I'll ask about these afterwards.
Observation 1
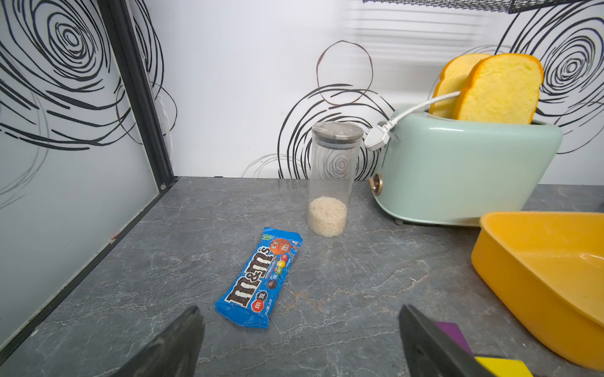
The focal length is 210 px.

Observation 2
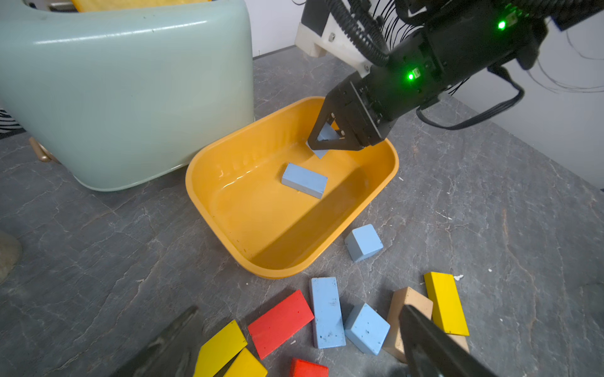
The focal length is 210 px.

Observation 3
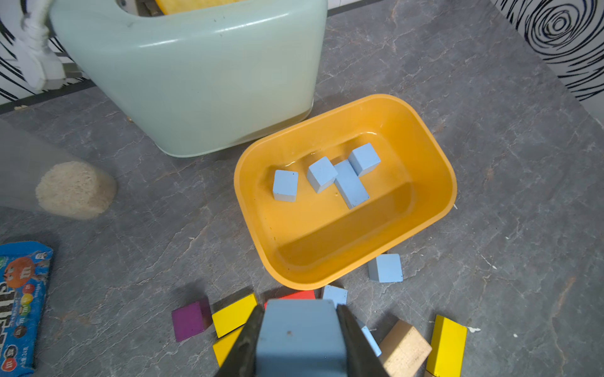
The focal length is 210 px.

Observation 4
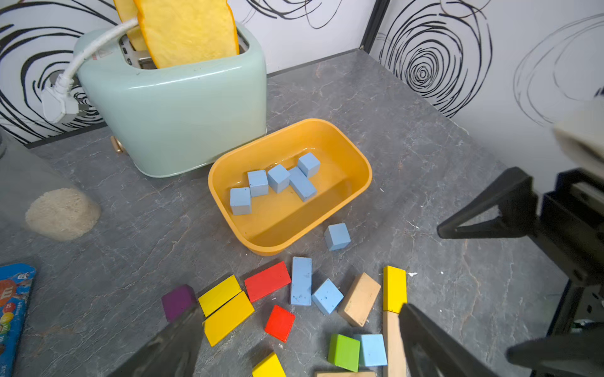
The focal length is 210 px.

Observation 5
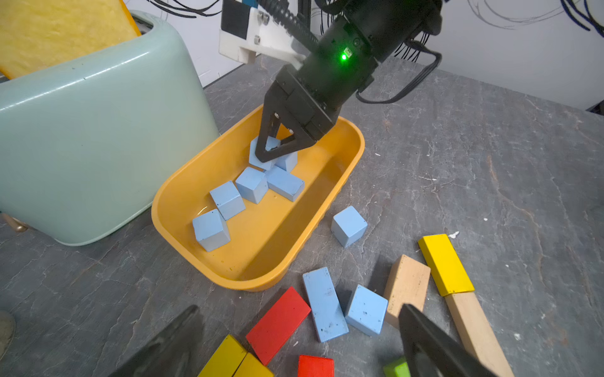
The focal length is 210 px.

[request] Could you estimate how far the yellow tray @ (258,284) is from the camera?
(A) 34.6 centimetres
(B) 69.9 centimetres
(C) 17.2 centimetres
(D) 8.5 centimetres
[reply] (C)
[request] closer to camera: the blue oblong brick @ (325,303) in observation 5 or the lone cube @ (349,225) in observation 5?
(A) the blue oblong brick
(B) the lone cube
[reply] (A)
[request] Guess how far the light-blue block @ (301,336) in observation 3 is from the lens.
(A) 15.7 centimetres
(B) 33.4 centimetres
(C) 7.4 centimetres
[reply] (C)
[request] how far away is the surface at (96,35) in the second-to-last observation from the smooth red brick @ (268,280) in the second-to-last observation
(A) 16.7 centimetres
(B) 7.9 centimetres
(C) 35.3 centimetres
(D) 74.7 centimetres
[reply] (C)
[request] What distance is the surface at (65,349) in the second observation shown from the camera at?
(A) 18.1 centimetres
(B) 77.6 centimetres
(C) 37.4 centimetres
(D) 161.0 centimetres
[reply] (A)
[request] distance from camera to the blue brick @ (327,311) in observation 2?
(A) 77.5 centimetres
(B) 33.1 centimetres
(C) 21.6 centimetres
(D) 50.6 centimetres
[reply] (C)
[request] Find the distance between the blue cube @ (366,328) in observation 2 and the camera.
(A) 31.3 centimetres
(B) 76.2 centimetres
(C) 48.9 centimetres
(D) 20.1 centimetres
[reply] (D)
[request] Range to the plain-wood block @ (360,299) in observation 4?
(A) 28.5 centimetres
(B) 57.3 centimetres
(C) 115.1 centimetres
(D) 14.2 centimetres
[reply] (A)
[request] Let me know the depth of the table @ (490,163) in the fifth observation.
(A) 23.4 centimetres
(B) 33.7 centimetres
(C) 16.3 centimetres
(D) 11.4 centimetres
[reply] (B)
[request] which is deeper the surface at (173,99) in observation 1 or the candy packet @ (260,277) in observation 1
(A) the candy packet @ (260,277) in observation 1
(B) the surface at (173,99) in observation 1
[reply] (B)
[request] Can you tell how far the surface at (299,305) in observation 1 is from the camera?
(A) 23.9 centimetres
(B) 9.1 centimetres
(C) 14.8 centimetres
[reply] (A)
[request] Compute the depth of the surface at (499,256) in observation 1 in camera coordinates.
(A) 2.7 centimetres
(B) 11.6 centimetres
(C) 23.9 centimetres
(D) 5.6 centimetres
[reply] (C)
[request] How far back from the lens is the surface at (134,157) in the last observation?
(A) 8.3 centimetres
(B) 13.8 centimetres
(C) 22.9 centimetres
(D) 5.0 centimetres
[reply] (C)
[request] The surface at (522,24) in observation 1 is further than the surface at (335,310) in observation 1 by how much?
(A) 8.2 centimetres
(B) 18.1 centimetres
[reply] (B)
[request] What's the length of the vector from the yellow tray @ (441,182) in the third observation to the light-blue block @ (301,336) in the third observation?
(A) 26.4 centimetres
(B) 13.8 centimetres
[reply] (A)
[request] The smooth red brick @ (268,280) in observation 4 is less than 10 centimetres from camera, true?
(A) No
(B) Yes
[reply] (A)
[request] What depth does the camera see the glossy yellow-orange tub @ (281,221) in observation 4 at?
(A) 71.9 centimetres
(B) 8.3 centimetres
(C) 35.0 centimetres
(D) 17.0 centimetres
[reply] (C)
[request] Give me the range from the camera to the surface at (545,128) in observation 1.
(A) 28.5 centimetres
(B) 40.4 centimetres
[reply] (A)
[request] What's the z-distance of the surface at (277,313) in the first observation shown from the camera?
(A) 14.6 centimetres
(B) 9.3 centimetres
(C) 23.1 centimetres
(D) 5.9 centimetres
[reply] (C)
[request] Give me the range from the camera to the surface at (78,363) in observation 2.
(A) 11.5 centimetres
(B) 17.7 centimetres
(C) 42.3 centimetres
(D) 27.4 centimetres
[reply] (B)
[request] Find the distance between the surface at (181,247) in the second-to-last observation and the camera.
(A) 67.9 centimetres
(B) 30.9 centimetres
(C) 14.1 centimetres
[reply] (B)
